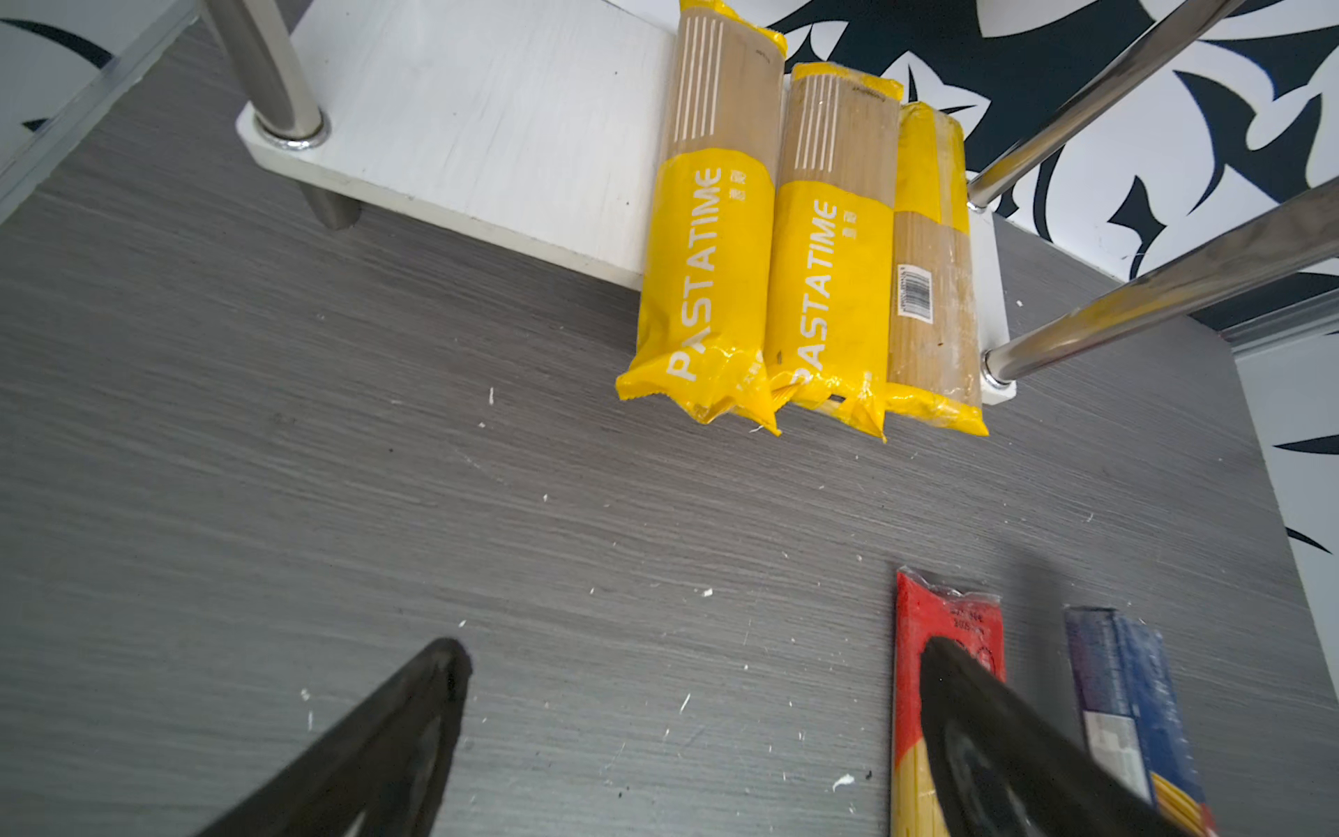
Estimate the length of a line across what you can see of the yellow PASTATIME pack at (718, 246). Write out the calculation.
Actual size ≈ 15.2 cm
Edge pixels: (695, 419), (732, 151)
Size in the image = √((732 - 695)² + (419 - 151)²) = 271 px
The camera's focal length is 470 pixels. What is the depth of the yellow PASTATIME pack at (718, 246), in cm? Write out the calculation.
Distance = focal length · actual size / size in the image = 470 · 15.2 / 271 = 26.4 cm
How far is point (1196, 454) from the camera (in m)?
0.534
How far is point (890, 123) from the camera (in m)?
0.355
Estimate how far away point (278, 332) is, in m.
0.261
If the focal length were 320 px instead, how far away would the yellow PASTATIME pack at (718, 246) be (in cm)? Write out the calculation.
Distance = focal length · actual size / size in the image = 320 · 15.2 / 271 = 17.9 cm
